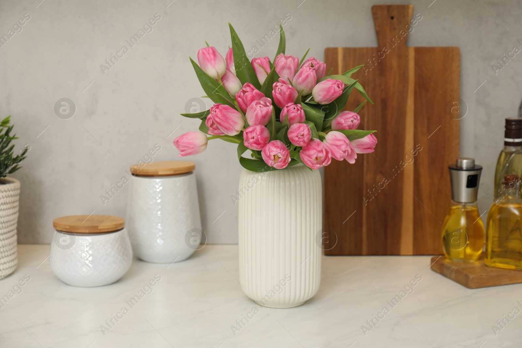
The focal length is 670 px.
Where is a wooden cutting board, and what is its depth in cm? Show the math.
Location: (402, 149)
Edge pixels: (381, 253), (411, 5)
Size in pixels = sqrt((411 - 381)^2 + (253 - 5)^2) = 250 px
Actual size ≈ 46.8 cm
Distance = focal length * actual size / size in pixels = 670 * 46.8 / 250 = 125.4 cm
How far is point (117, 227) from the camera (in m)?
1.133
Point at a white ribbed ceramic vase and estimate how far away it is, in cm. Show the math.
Location: (280, 235)
Edge pixels: (279, 307), (281, 169)
Size in pixels = sqrt((281 - 279)^2 + (307 - 169)^2) = 138 px
Actual size ≈ 21.2 cm
Distance = focal length * actual size / size in pixels = 670 * 21.2 / 138 = 102.9 cm
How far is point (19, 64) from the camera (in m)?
1.296
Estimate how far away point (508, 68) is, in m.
1.280
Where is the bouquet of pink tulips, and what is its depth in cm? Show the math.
Location: (277, 109)
Edge pixels: (203, 89), (373, 131)
Size in pixels = sqrt((373 - 203)^2 + (131 - 89)^2) = 175 px
Actual size ≈ 25.7 cm
Distance = focal length * actual size / size in pixels = 670 * 25.7 / 175 = 98.4 cm
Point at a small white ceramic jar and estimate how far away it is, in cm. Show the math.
Location: (163, 212)
Edge pixels: (162, 161), (164, 262)
Size in pixels = sqrt((164 - 162)^2 + (262 - 161)^2) = 101 px
Actual size ≈ 18.3 cm
Distance = focal length * actual size / size in pixels = 670 * 18.3 / 101 = 121.4 cm
